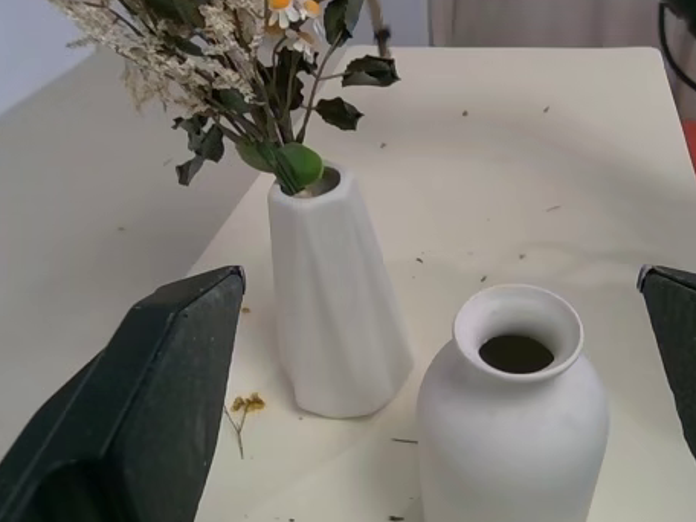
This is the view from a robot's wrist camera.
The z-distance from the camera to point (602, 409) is 0.217 metres.
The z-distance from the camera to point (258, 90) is 0.252 metres.
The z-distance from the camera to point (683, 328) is 0.089 metres.
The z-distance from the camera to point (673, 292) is 0.092 metres.
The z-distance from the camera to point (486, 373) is 0.201 metres.
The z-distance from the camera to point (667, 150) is 0.511 metres.
